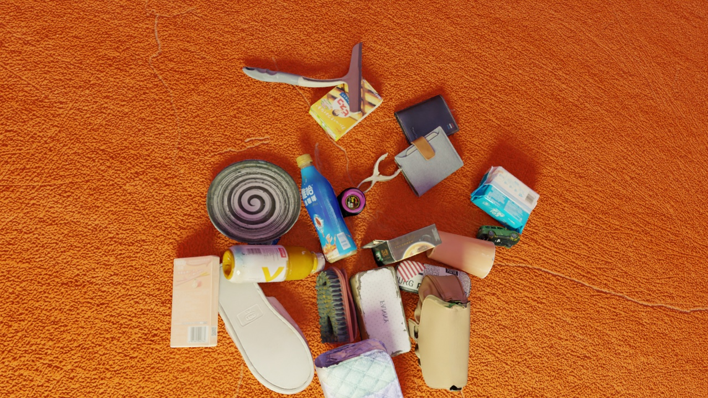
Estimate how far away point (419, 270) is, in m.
1.002
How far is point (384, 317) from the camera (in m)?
0.949
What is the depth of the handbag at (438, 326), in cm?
93.9
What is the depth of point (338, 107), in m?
1.058
